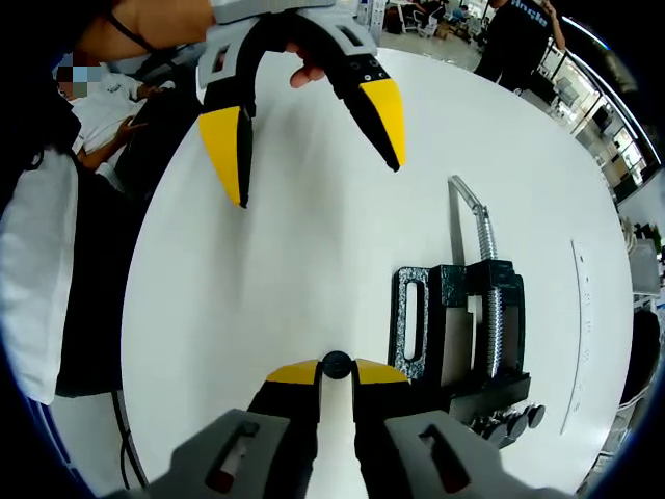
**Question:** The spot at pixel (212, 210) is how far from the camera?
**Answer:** Approximately 179 millimetres.

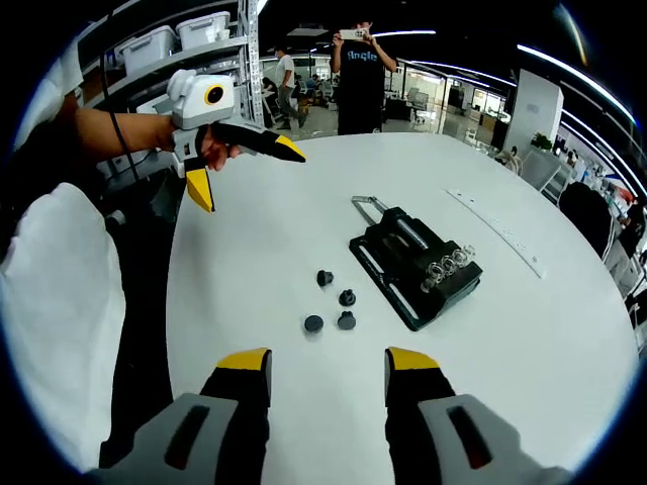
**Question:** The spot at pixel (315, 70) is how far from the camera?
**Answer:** Approximately 4164 millimetres.

